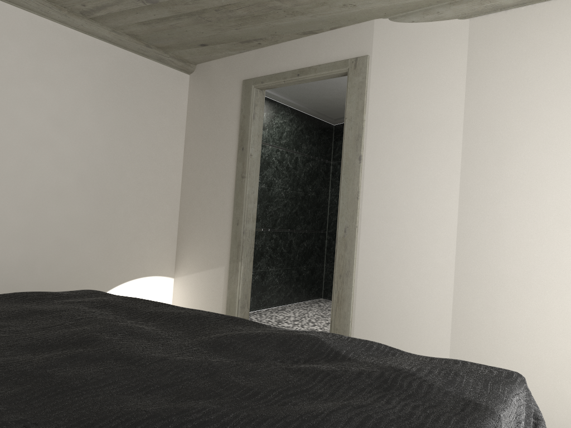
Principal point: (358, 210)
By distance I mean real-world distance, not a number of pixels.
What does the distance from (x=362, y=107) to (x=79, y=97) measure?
2.46m

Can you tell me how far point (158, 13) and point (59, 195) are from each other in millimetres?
1707

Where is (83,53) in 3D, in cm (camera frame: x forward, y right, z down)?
(418, -236, -135)

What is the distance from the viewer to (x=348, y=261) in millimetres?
3711

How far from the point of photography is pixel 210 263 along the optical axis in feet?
15.7

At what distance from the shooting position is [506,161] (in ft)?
10.3

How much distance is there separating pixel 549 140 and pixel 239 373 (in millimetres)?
2406

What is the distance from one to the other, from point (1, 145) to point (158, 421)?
12.0 ft

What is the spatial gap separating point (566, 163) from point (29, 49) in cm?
403

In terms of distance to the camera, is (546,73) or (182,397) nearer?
(182,397)

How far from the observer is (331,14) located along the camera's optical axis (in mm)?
3696

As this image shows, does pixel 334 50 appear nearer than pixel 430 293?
No

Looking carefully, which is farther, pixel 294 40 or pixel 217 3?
pixel 294 40

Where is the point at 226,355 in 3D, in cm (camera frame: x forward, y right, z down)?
(151, -41, 45)

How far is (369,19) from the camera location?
374 cm

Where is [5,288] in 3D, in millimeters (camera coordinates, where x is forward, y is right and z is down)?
(3724, -2697, 597)

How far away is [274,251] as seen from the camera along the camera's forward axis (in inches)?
262

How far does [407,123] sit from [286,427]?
2833mm

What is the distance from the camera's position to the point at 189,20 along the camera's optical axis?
3.98 metres

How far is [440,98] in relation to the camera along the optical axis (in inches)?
136

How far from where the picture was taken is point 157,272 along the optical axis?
16.3 feet

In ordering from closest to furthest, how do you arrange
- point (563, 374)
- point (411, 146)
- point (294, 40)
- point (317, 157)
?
point (563, 374) → point (411, 146) → point (294, 40) → point (317, 157)

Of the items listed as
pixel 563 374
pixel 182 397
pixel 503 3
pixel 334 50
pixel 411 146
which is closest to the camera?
pixel 182 397
